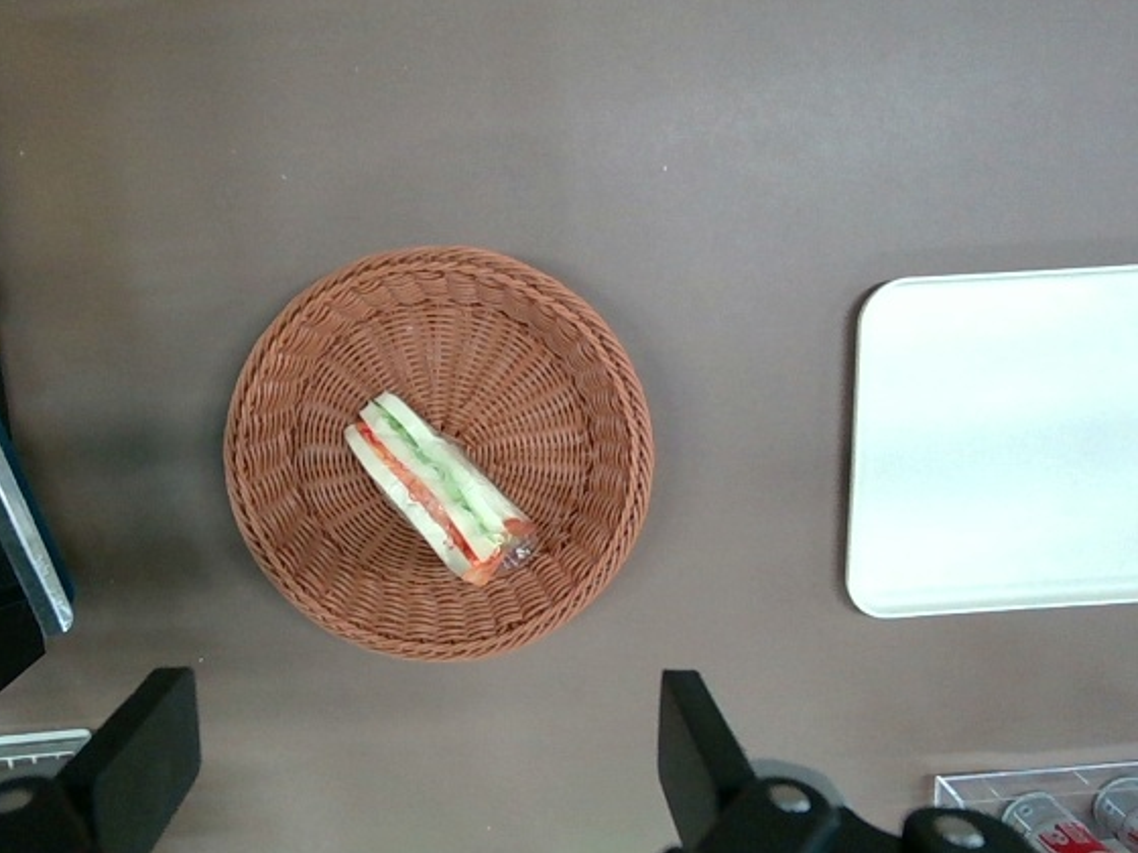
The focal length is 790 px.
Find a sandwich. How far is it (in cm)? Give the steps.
Position in the image: (441, 484)
Edge pixels: (408, 519), (466, 462)
Apparent size = sqrt((466 - 408)^2 + (519 - 462)^2) = 81 px
Real size ≈ 5.2 cm
Distance = focal length * real size / apparent size = 790 * 5.2 / 81 = 50.7 cm
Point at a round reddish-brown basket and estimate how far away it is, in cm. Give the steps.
Position in the image: (295, 370)
Edge pixels: (224, 453), (653, 453)
Apparent size = 653 - 224 = 429 px
Real size ≈ 29.3 cm
Distance = focal length * real size / apparent size = 790 * 29.3 / 429 = 54.0 cm
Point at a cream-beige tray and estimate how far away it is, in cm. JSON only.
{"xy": [996, 439], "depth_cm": 59.6}
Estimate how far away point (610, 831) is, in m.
0.671
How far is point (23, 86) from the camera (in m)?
0.534
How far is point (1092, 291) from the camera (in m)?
0.573
